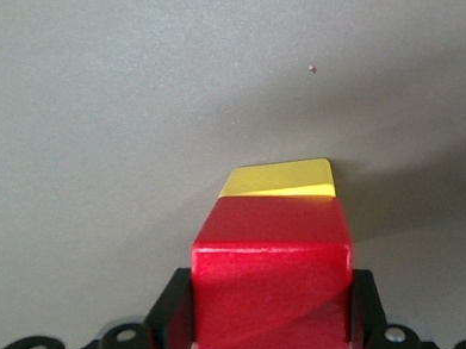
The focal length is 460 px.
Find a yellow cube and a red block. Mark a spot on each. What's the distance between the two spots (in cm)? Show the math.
Yellow cube: at (277, 179), depth: about 21.4 cm
Red block: at (272, 292), depth: about 14.9 cm
Difference in the image plane: about 2.8 cm
Depth difference = 21.4 - 14.9 = 6.5 cm
Total distance = sqrt(difference in the image plane^2 + depth difference^2) = sqrt(2.8^2 + 6.5^2) = 7.1 cm
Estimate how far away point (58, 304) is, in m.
0.249
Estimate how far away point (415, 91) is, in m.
0.233
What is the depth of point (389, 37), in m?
0.228
